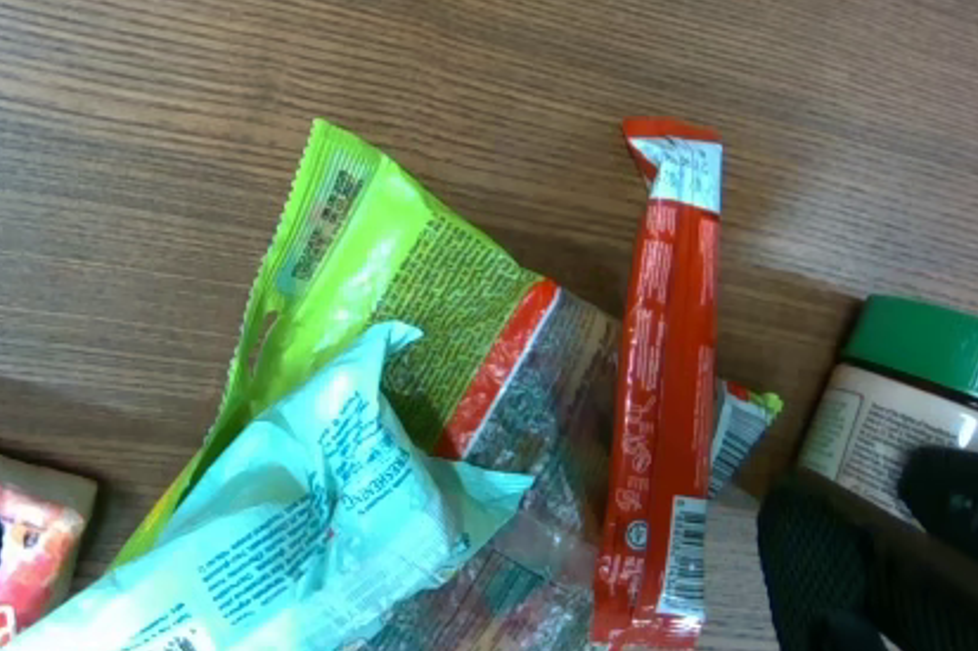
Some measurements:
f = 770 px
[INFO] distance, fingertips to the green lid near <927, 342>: 202 millimeters.
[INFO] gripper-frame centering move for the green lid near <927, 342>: Right: 158 millimeters and down: 51 millimeters.
